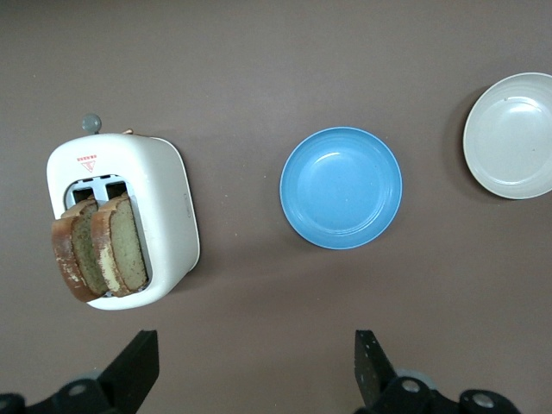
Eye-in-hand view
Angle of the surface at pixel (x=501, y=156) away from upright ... 88°
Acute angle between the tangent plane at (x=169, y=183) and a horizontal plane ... 89°
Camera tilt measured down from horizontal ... 83°
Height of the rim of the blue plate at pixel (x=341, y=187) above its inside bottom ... 1.7 cm
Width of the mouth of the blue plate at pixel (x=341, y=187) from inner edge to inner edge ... 18.7 cm
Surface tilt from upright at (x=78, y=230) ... 4°
